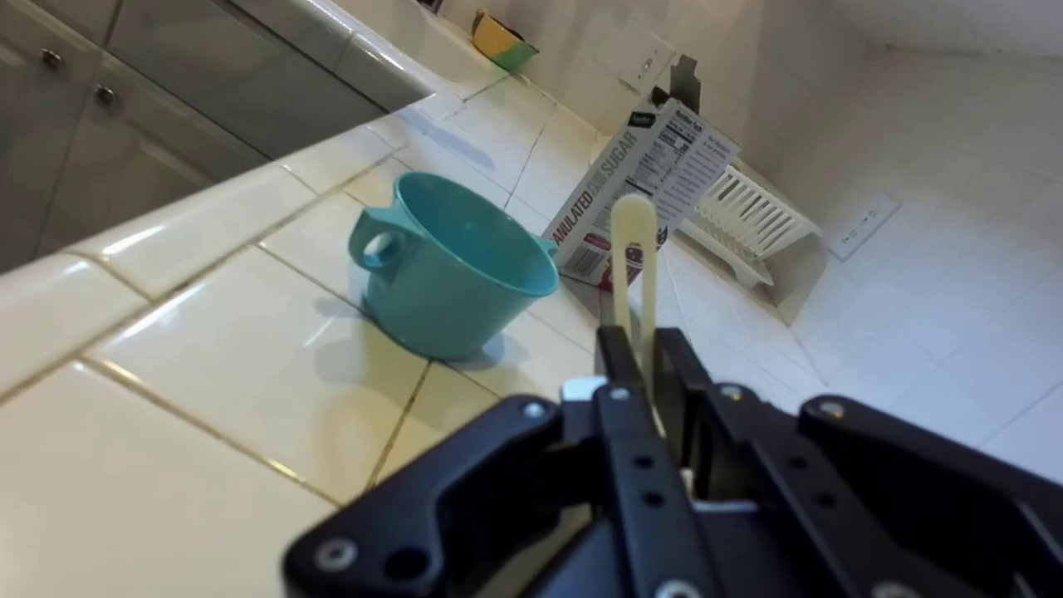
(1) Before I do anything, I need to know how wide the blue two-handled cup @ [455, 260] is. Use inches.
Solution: 3.4 inches
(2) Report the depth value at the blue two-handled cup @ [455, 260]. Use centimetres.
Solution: 26.5 centimetres
